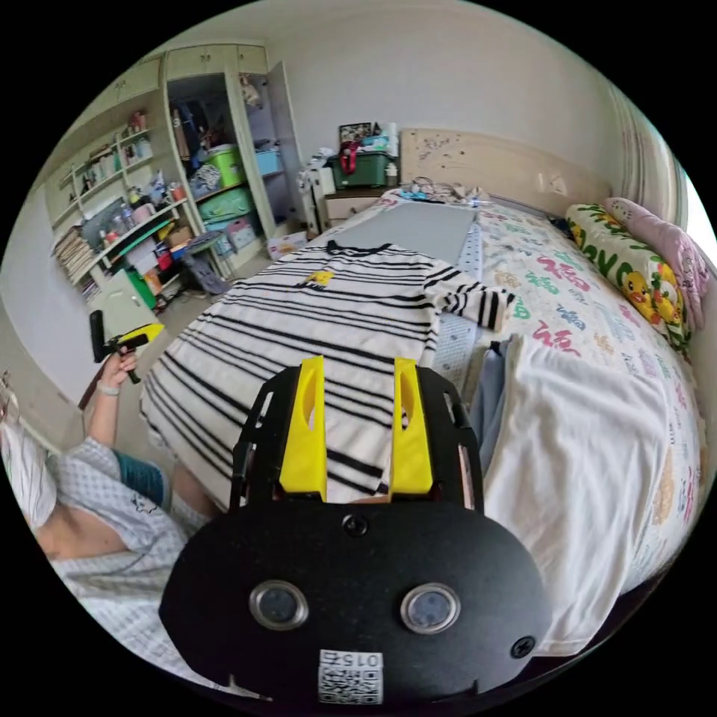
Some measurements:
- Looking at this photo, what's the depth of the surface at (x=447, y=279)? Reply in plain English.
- Judging by eye, the surface at (x=447, y=279) is 417 mm from the camera.
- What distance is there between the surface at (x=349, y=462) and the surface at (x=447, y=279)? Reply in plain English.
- As the crow flies, the surface at (x=349, y=462) to the surface at (x=447, y=279) is 406 mm.
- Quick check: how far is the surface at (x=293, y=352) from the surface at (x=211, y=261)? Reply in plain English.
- The real-world distance between the surface at (x=293, y=352) and the surface at (x=211, y=261) is approximately 1826 mm.
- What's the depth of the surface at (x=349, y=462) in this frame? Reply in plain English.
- Judging by eye, the surface at (x=349, y=462) is 216 mm from the camera.
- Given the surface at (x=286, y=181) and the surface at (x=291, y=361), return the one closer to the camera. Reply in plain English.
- Of the surface at (x=286, y=181) and the surface at (x=291, y=361), the one in front from the camera's view is the surface at (x=291, y=361).
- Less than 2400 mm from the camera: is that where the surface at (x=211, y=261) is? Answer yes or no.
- yes
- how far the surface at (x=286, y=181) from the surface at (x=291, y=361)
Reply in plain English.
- The direct distance between the surface at (x=286, y=181) and the surface at (x=291, y=361) works out to 2669 mm.
